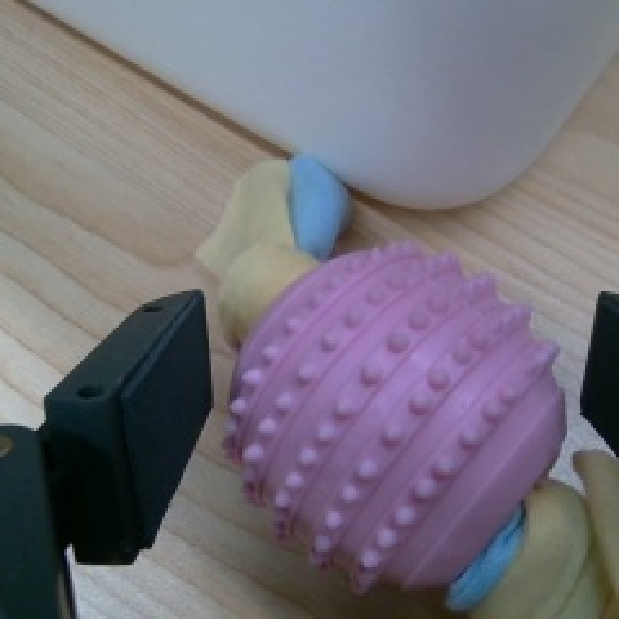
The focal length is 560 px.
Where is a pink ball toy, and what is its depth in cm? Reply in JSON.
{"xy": [395, 419], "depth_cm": 6.7}
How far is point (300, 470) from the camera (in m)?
0.071
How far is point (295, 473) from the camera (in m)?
0.071
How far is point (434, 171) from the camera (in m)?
0.124
